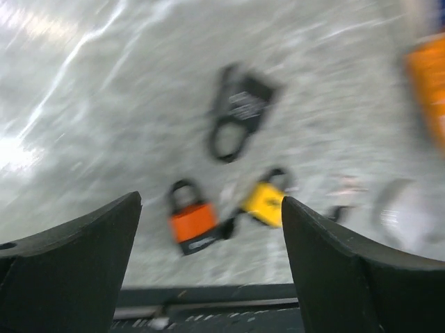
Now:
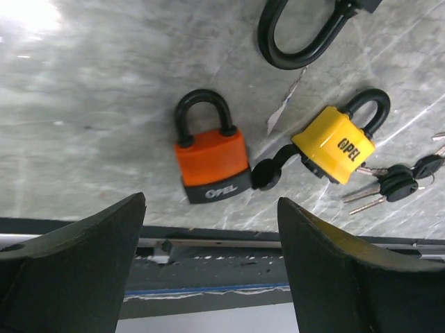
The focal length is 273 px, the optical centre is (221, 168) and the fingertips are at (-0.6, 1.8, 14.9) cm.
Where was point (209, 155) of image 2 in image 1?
[191, 217]
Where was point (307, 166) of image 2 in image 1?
[253, 219]
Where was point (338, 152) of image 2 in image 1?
[270, 207]
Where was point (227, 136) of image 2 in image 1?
[200, 205]
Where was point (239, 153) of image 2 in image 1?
[209, 215]
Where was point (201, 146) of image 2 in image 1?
[185, 213]
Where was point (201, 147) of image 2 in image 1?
[185, 213]
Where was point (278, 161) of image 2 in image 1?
[234, 217]
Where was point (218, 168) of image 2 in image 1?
[197, 226]
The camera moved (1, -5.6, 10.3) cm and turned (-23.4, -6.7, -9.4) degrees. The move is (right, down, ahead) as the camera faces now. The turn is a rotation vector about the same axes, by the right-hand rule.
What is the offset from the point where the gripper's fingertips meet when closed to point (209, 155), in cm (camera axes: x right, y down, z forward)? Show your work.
Match in image 1: (191, 217)
Lens distortion: small
Without the rotation = (191, 217) rotated by (23.4, 6.7, 9.4) degrees = (225, 101)
Parallax in y = 101 - 155 = -54 px
Pixels from centre = 101 - 168 = -67 px
Depth = (focal length · move down - pixels from centre · move ahead) / parallax = (273 · (-5.6) - (-67) · 10.3) / (-54) = (-1528.8 - (-690.1)) / (-54) = -838.7 / (-54) = 15.5 cm
Right of the camera = (x - centre x) · depth / focal length = (209 - 221) · 15.5 / 273 = -0.7 cm
Down from the camera = (y - centre y) · depth / focal length = (155 - 168) · 15.5 / 273 = -0.7 cm
From the fingertips = (right, down, depth) - fingertips = (-0.7, -0.7, 15.5) - (-0.6, 1.8, 14.9) = (-0.1, -2.5, 0.6) cm
Would the fingertips close on that exact spot? no
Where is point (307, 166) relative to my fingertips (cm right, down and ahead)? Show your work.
Match in image 1: (253, 219)
Lens distortion: small
Without the rotation = (253, 219) rotated by (23.4, 6.7, 9.4) degrees = (287, 114)
Parallax in y = 114 - 166 = -52 px
Pixels from centre = 114 - 168 = -54 px
Depth = (focal length · move down - pixels from centre · move ahead) / parallax = (273 · (-5.6) - (-54) · 10.3) / (-52) = (-1528.8 - (-556.2)) / (-52) = -972.6 / (-52) = 18.7 cm
Right of the camera = (x - centre x) · depth / focal length = (307 - 221) · 18.7 / 273 = 5.9 cm
Down from the camera = (y - centre y) · depth / focal length = (166 - 168) · 18.7 / 273 = -0.1 cm
From the fingertips = (right, down, depth) - fingertips = (5.9, -0.1, 18.7) - (-0.6, 1.8, 14.9) = (6.5, -1.9, 3.8) cm
Would the fingertips close on that exact spot? no
